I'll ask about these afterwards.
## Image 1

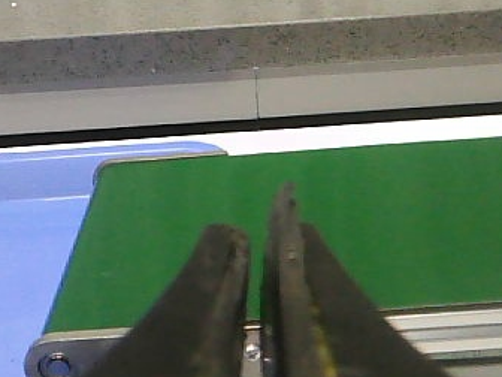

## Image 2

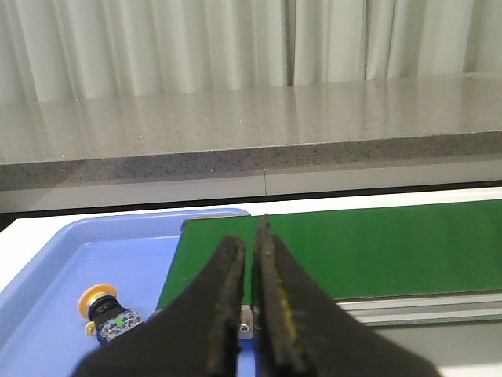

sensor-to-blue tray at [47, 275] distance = 45.4 centimetres
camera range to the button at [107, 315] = 35.7 centimetres
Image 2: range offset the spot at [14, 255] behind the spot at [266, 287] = 43.5 centimetres
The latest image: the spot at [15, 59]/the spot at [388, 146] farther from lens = the spot at [15, 59]
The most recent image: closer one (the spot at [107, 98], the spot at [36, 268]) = the spot at [36, 268]
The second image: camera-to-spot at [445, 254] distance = 34.2 centimetres
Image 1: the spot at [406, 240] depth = 35.1 centimetres
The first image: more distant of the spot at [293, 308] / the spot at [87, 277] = the spot at [87, 277]
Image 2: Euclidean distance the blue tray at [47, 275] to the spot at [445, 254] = 42.7 centimetres
